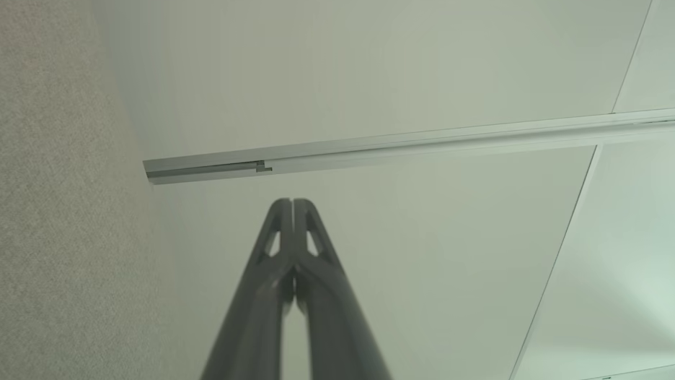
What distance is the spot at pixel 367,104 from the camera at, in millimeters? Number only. 711
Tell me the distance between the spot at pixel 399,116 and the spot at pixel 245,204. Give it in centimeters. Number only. 38.5
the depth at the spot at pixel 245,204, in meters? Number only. 0.783
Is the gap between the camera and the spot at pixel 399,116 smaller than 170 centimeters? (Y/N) Y.
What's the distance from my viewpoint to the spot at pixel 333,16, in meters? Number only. 0.611
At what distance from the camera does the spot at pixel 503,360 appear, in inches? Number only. 49.8
